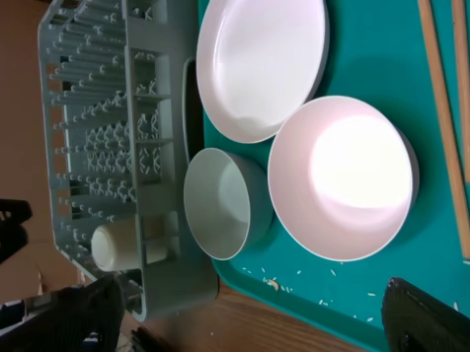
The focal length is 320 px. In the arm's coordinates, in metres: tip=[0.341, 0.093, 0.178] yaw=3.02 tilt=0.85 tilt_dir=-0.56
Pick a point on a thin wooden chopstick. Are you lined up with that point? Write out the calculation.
Thin wooden chopstick: at (456, 183)
Going straight down, the gripper lands at: (440, 208)
Gap right in the picture: about 0.010 m
Gap up in the picture: about 0.019 m
Picture right, in the arm's axes = (cos(yaw), sin(yaw)) = (cos(3.02), sin(3.02)) = (-0.993, 0.121)
Picture up, in the arm's axes = (-sin(yaw), cos(yaw)) = (-0.121, -0.993)
Move = gap right * picture right + gap up * picture up = 0.010 * (-0.993, 0.121) + 0.019 * (-0.121, -0.993) = (-0.012, -0.018) m
Target = tip + move = (0.341, 0.093) + (-0.012, -0.018) = (0.329, 0.075) m
Distance to move = sqrt((-0.012)^2 + (-0.018)^2) = 0.022 m
Lined up (within 0.02 m)? 0.022 >= 0.02, so no
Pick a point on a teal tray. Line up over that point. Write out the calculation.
Teal tray: at (377, 69)
Going straight down, the gripper lands at: (440, 208)
Gap right in the picture: about -0.050 m
Gap up in the picture: about 0.102 m
Picture right, in the arm's axes = (cos(yaw), sin(yaw)) = (cos(3.02), sin(3.02)) = (-0.993, 0.121)
Picture up, in the arm's axes = (-sin(yaw), cos(yaw)) = (-0.121, -0.993)
Move = gap right * picture right + gap up * picture up = -0.050 * (-0.993, 0.121) + 0.102 * (-0.121, -0.993) = (0.037, -0.107) m
Target = tip + move = (0.341, 0.093) + (0.037, -0.107) = (0.378, -0.014) m
Distance to move = sqrt(0.037^2 + (-0.107)^2) = 0.113 m
Lined up to begin with (within 0.02 m)? 0.113 >= 0.02, so no
